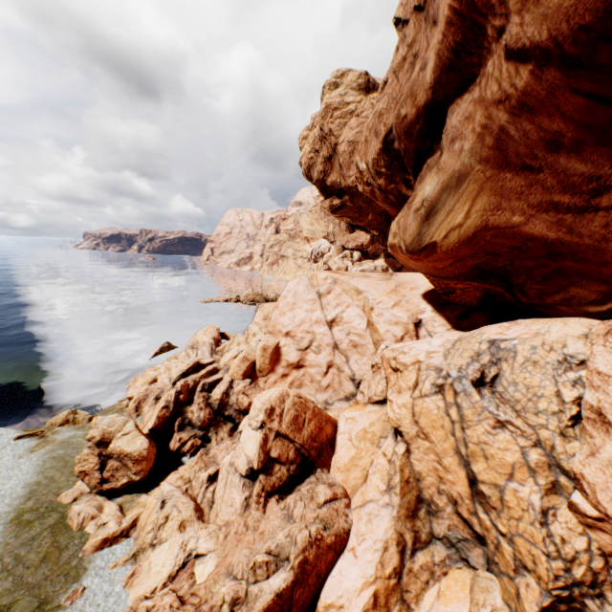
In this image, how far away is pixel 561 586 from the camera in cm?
724

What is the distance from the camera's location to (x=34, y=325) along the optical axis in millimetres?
40125

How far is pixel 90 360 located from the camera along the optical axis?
30.5 meters

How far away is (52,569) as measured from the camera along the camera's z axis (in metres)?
10.7

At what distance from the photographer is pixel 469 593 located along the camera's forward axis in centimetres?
917

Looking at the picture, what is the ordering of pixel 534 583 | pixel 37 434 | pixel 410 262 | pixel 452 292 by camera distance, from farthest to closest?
pixel 37 434, pixel 452 292, pixel 410 262, pixel 534 583

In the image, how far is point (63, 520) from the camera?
40.8 ft

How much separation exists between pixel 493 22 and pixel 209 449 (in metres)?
19.0

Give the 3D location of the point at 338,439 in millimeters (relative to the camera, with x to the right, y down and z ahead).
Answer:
(1453, 5875, 13477)

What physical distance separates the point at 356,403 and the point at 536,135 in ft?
41.1

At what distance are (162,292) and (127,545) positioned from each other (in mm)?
62912

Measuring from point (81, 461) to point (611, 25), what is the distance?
21262 millimetres

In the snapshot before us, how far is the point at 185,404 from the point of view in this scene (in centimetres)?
1722

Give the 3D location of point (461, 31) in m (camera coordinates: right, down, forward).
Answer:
(3.66, -6.47, 7.20)

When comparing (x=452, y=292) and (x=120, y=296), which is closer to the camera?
(x=452, y=292)

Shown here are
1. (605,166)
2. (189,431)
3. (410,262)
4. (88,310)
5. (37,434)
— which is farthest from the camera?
(88,310)

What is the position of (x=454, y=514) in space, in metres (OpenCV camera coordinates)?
(4.72, 6.63, 9.70)

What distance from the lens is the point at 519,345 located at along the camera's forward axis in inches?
336

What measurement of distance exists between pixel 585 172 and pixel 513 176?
140cm

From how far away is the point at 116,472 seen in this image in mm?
14023

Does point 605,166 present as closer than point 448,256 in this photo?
Yes

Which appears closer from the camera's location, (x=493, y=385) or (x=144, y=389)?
(x=493, y=385)

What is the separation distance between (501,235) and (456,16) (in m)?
5.30
